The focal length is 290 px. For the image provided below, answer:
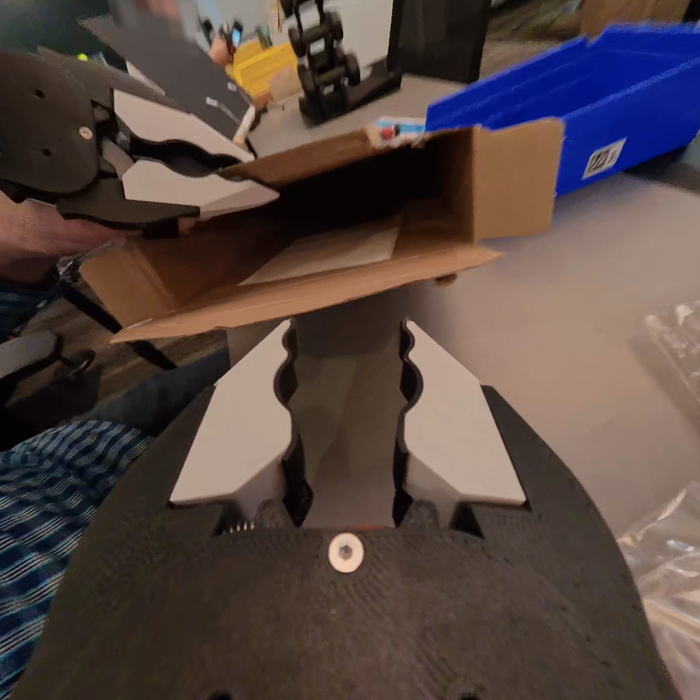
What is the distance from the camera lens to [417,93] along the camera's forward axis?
85.7cm

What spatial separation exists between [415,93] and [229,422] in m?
1.125

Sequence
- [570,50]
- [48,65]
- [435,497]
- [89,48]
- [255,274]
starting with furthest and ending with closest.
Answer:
[89,48]
[570,50]
[255,274]
[48,65]
[435,497]

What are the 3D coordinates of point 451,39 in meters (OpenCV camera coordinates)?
(0.305, -0.935, 0.884)

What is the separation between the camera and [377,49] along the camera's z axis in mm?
3979

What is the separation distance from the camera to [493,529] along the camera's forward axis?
0.056 metres

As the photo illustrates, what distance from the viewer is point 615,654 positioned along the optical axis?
1.66 inches

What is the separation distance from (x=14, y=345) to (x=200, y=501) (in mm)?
566

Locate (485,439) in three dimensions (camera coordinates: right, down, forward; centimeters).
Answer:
(3.4, 2.3, 7.5)

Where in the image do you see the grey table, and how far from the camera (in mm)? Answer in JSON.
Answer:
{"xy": [568, 295], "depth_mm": 301}

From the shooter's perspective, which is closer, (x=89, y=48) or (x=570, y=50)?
(x=570, y=50)

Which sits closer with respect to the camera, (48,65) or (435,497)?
(435,497)

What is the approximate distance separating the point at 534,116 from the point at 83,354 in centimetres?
237.1

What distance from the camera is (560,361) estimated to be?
263 mm

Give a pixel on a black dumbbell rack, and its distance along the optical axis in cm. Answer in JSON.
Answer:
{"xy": [326, 72], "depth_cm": 95.0}

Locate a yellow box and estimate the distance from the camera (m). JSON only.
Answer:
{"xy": [261, 68], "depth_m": 1.375}

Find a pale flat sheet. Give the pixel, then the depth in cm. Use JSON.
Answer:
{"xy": [333, 253], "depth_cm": 27.8}

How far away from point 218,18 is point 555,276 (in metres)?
5.040

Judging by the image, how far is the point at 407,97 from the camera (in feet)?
2.845

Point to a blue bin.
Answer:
(606,94)

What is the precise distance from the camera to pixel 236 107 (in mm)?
812

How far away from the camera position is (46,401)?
161.4 cm
